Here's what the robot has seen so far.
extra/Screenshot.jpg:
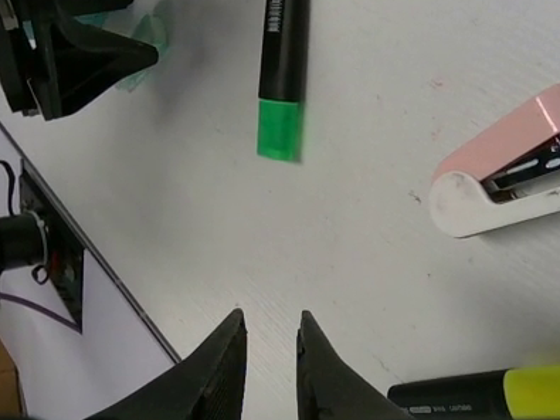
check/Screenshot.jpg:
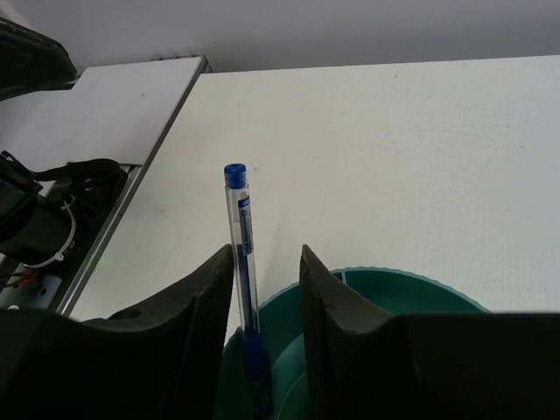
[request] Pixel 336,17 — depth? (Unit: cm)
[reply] I'd estimate 38.9 cm.
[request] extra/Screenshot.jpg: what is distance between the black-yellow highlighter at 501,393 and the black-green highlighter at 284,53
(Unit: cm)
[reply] They're about 19.7 cm apart.
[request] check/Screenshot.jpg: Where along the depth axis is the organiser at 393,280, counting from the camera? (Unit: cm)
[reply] About 16.5 cm from the camera.
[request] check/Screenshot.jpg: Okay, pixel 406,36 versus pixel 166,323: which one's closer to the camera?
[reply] Pixel 166,323, by the look of it.
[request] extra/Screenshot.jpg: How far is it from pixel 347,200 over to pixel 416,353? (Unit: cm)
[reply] They're about 8.7 cm apart.
